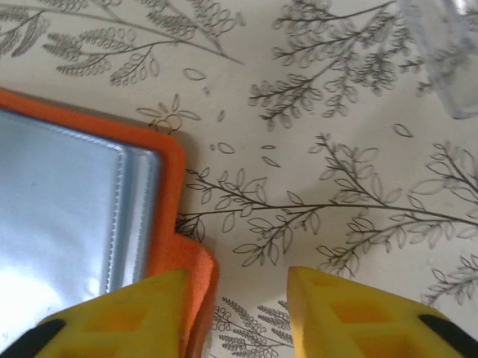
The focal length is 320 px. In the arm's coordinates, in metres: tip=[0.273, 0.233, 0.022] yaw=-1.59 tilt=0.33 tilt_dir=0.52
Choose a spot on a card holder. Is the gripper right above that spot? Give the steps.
Card holder: pixel (64, 196)
Where the gripper would land: (245, 266)
Error right in the picture ~ -0.058 m
Error up in the picture ~ 0.023 m
Picture right, in the arm's axes = (cos(yaw), sin(yaw)) = (cos(-1.59), sin(-1.59)) = (-0.019, -1.000)
Picture up, in the arm's axes = (-sin(yaw), cos(yaw)) = (1.000, -0.019)
Move = error right * picture right + error up * picture up = -0.058 * (-0.019, -1.000) + 0.023 * (1.000, -0.019) = (0.024, 0.058) m
New position = tip + move = (0.273, 0.233) + (0.024, 0.058) = (0.297, 0.291) m
Distance to move = sqrt(0.024**2 + 0.058**2) = 0.063 m
Lined up (within 0.02 m)? 0.063 >= 0.02, so no
